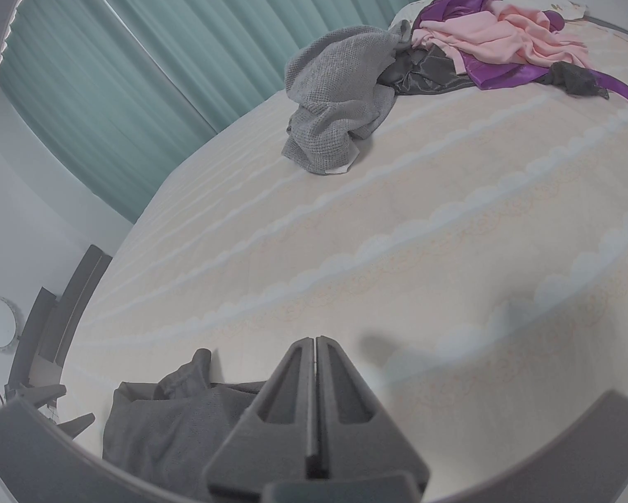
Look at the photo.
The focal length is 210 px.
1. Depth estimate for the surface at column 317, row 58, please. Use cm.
Its depth is about 20.6 cm.
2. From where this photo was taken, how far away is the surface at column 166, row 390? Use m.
Its depth is about 0.147 m.
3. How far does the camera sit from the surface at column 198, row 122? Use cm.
That's 126.1 cm.
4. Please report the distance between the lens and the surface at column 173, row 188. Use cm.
It's 76.2 cm away.
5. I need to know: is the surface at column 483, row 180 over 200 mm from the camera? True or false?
False.
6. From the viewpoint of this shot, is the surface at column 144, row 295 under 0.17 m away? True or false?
False.
